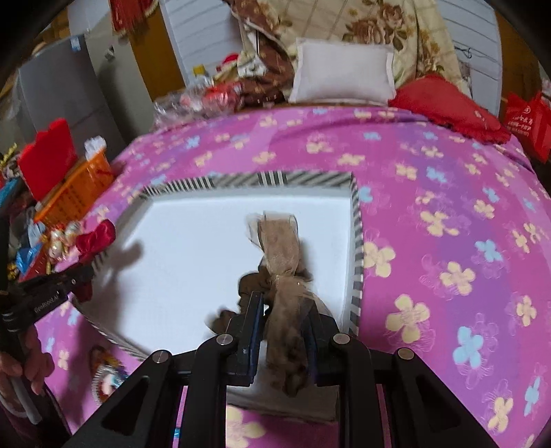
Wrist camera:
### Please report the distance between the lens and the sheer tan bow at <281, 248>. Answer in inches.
The camera is 5.4 inches from the sheer tan bow at <281, 248>.

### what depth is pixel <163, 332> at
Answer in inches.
Depth: 6.8 inches.

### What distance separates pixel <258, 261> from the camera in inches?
That's 8.1 inches.

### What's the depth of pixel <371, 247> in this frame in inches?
Depth: 7.6 inches.

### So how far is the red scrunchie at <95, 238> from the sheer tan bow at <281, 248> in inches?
Somewhere around 9.2 inches.

